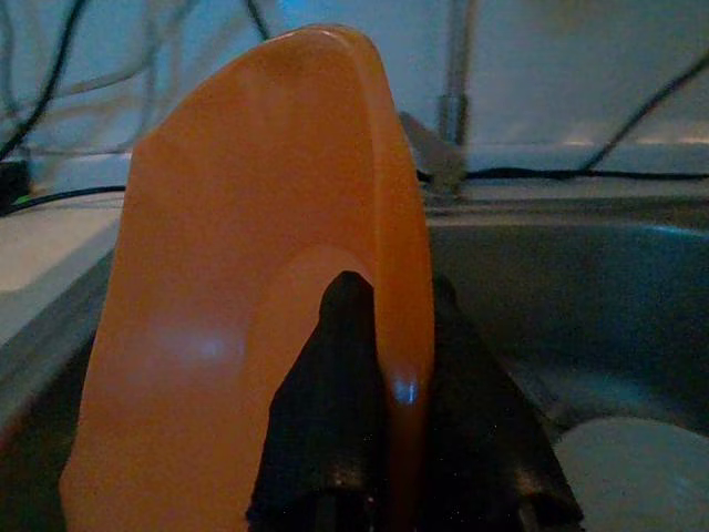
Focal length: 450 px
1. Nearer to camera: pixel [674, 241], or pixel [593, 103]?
pixel [674, 241]
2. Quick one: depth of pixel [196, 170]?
approximately 0.173 meters
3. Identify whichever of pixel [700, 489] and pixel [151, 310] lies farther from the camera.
pixel [700, 489]
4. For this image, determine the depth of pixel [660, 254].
approximately 0.358 meters
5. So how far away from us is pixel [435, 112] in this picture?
approximately 0.419 meters
